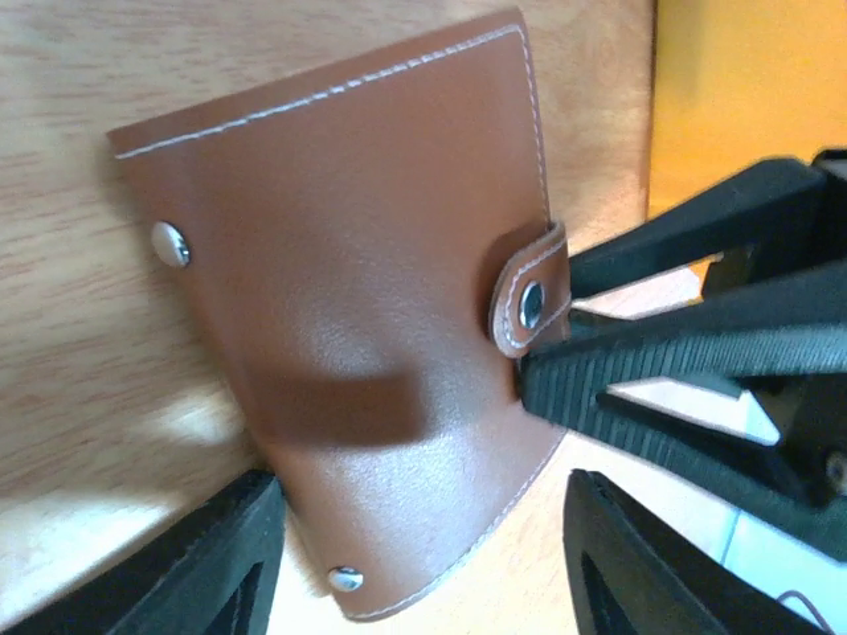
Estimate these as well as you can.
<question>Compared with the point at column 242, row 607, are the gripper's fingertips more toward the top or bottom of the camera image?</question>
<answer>Top.</answer>
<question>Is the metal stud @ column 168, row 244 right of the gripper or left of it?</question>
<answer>Left.</answer>
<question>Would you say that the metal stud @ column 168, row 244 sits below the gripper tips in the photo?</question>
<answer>No.</answer>
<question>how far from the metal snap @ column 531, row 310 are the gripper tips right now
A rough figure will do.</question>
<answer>0.04 metres.</answer>
